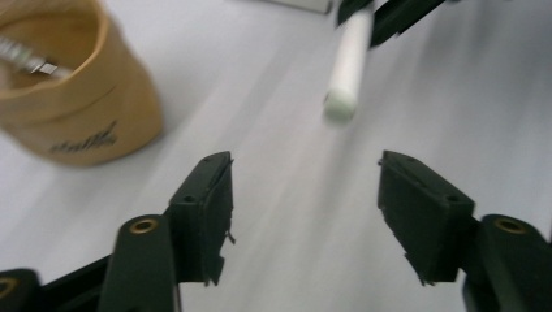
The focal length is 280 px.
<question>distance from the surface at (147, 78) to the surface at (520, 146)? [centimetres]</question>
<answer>Just about 24.9 cm.</answer>
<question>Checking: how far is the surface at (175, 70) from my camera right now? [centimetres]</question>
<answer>The camera is 21.4 cm from the surface at (175, 70).</answer>
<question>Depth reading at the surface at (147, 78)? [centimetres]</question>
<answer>It's 17.7 cm away.</answer>
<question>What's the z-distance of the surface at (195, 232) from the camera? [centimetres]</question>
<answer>The depth is 7.1 cm.</answer>
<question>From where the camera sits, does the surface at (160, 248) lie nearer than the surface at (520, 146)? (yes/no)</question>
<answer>yes</answer>
